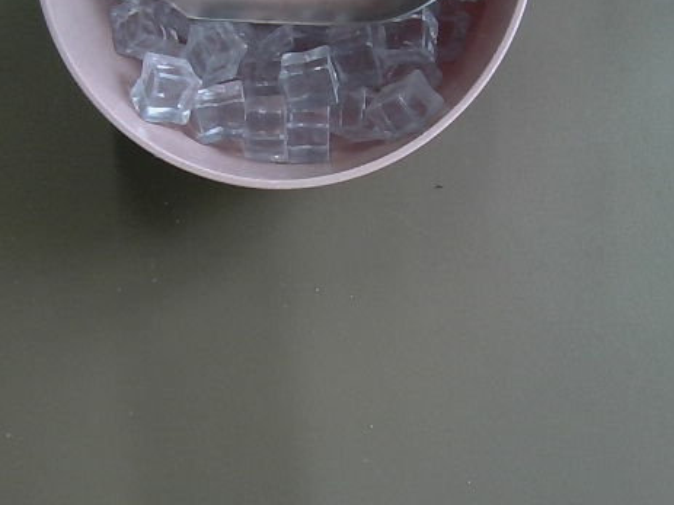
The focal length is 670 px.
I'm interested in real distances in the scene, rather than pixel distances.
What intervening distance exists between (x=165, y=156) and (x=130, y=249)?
0.358ft

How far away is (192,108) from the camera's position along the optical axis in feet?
0.99

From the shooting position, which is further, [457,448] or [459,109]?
[457,448]

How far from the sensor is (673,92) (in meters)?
0.35

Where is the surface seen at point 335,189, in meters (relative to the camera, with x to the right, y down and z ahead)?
(-0.001, -0.033, 0.359)

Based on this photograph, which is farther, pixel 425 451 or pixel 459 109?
pixel 425 451

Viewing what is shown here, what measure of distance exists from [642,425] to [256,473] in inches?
8.10

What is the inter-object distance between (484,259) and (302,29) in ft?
0.50

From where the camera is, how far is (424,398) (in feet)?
1.18

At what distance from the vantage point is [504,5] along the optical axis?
0.27 m

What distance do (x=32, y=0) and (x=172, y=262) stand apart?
0.532 ft

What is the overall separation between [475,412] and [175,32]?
24.2 centimetres

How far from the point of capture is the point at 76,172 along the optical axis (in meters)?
0.36

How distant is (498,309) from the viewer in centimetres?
35.7

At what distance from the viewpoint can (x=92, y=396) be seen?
367 millimetres

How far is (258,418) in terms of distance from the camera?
36.4 cm

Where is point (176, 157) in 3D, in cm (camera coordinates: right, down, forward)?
(-6.5, -3.8, 27.0)

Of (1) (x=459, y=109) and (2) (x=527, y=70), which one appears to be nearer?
(1) (x=459, y=109)

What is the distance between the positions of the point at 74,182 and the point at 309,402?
0.17 meters

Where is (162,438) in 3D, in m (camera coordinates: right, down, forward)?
(-0.095, 0.101, 0.366)

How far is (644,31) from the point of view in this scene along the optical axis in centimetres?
35.2
